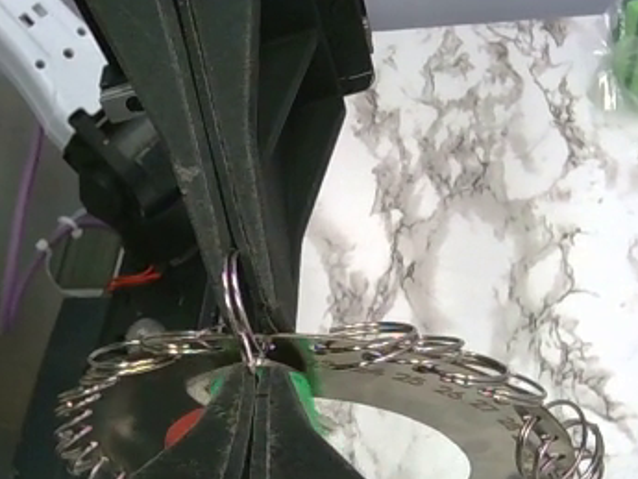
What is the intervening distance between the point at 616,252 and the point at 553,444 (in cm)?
37.0

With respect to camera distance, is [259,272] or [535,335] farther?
[535,335]

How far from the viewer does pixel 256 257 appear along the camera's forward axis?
0.150 meters

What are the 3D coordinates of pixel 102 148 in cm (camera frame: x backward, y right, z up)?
(-44.5, -13.3, 5.5)

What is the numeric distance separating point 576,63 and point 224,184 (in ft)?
1.839

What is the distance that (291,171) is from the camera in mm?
184

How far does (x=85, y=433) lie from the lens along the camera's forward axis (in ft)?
0.609

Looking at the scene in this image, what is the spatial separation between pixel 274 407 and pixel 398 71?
584 mm

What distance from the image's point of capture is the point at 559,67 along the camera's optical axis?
63.9 cm

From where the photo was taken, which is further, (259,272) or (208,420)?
(259,272)

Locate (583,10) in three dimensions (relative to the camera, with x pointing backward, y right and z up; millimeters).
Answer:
(-710, 250, 216)

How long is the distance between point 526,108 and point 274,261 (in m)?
0.507

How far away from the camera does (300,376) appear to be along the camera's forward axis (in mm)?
152

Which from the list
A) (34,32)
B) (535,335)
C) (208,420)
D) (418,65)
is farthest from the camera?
(418,65)

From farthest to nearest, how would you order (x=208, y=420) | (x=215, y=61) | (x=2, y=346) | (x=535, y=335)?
(x=2, y=346)
(x=535, y=335)
(x=215, y=61)
(x=208, y=420)

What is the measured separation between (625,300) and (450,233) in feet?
0.422

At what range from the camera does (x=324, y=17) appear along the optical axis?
18.8 cm

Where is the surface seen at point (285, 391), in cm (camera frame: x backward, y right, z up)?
(-12.3, -0.6, -2.6)

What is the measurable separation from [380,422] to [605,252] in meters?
0.202

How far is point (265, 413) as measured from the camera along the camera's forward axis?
0.367ft

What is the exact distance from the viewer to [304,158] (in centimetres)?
18.8

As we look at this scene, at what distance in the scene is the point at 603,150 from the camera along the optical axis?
1.881ft

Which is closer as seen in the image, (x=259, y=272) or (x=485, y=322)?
(x=259, y=272)
